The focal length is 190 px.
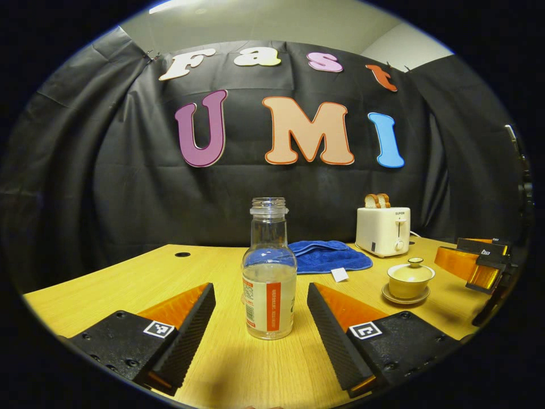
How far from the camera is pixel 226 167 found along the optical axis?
607 mm

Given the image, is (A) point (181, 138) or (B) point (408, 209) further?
(A) point (181, 138)

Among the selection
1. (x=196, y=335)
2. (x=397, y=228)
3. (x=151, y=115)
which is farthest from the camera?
(x=151, y=115)

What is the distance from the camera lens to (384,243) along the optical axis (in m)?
0.426

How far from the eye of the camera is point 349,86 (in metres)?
0.614

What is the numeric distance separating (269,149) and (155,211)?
1.669 feet

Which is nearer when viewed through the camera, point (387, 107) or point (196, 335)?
point (196, 335)

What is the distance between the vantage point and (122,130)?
54.4 centimetres

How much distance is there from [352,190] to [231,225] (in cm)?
46.7

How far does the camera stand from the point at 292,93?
1.954 ft

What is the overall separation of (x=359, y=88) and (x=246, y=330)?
102.4cm

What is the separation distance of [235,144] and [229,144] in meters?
0.025

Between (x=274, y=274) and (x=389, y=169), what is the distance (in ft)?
2.344

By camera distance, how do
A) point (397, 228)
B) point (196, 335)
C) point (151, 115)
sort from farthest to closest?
point (151, 115) > point (397, 228) > point (196, 335)

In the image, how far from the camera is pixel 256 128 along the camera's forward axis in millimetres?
598

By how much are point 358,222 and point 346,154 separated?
0.932 feet

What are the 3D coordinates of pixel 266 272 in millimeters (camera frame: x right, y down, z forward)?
(-5, 72, 157)

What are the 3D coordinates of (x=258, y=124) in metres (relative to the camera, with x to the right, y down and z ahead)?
(-0.047, -0.330, 0.597)

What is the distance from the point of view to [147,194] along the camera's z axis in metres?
0.593

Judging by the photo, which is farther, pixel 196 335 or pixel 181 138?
pixel 181 138

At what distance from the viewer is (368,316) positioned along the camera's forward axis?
0.273 feet

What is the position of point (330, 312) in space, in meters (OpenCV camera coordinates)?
(0.040, 0.082, 0.098)

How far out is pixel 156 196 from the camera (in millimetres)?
600
